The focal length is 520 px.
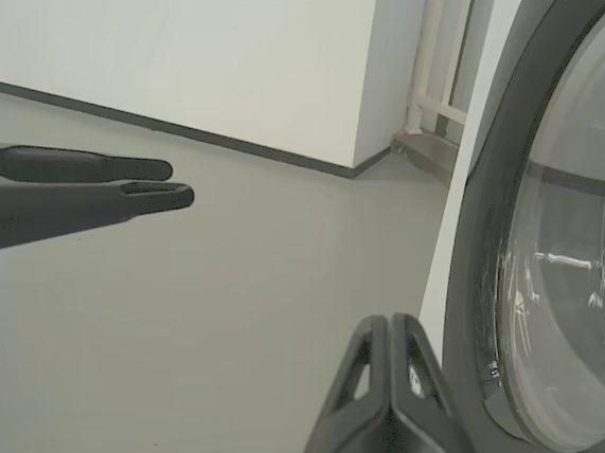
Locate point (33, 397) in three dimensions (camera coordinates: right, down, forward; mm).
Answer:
(-367, 237, 754)

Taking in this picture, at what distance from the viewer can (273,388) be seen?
79.8 centimetres

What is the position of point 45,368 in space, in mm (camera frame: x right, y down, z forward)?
(-379, 213, 815)

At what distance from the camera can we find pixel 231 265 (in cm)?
113.7

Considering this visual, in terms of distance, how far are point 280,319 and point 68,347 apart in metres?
0.35

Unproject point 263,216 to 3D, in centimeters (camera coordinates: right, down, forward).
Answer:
(-9.6, -2.4, 139.1)

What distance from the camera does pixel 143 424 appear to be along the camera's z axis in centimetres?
72.3

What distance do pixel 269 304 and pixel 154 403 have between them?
313 mm

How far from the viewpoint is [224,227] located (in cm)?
130.8

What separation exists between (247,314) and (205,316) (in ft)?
0.25

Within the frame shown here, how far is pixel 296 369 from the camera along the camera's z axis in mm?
843

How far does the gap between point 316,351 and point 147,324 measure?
0.29 metres

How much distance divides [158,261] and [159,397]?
406 mm

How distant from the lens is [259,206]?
143.6cm

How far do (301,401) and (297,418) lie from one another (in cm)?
2.7

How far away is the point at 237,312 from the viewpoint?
3.217ft

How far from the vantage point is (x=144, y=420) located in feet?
2.40

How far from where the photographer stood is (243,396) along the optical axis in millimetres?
783
